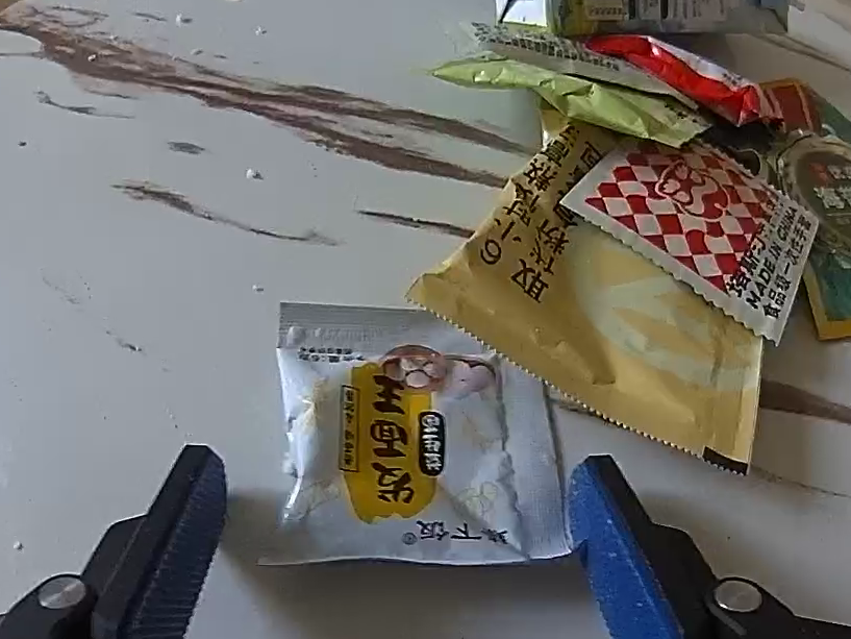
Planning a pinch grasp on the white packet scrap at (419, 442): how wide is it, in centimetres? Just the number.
5.5
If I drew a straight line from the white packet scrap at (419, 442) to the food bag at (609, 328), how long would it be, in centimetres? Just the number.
5.5
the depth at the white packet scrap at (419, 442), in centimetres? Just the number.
13.3
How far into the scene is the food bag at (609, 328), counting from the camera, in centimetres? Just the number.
15.2
